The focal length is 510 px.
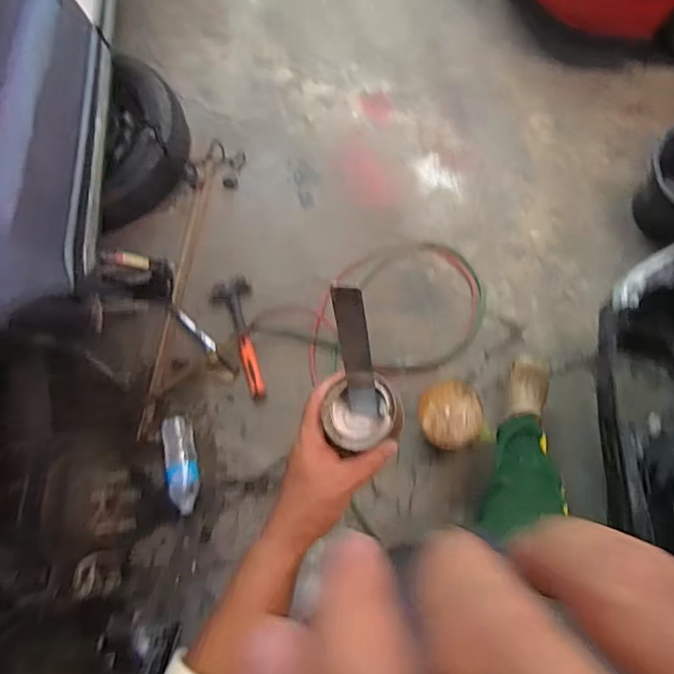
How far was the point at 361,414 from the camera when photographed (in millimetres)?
483

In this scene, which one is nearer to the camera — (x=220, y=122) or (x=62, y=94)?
(x=62, y=94)

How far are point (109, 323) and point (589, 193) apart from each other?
1.63 metres

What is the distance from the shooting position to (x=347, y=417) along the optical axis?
489 millimetres

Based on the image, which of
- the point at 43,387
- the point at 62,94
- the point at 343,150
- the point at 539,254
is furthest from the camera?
the point at 343,150

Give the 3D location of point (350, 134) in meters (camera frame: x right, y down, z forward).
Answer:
(0.048, -0.733, 1.763)

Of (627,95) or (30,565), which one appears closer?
(30,565)

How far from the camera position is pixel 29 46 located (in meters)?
1.07

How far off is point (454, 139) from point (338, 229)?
522 mm

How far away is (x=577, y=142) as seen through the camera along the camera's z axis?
5.318 ft

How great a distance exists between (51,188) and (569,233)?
1.37 metres

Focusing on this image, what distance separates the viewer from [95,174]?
1.24 meters

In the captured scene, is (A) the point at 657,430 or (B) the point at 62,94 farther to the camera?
(B) the point at 62,94

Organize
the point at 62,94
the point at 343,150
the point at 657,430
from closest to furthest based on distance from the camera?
the point at 657,430, the point at 62,94, the point at 343,150

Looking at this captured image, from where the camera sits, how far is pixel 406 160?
1.66m

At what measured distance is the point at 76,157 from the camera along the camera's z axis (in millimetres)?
1167

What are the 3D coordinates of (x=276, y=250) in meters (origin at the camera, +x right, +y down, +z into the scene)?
(-0.198, -0.300, 1.738)

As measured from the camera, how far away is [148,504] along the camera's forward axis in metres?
1.68

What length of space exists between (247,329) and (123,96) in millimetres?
899

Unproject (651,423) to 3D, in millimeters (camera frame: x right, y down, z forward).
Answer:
(632, 174, 963)

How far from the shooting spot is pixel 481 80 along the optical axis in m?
1.74

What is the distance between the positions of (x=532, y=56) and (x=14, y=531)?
81.93 inches

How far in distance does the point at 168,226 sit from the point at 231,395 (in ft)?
2.02
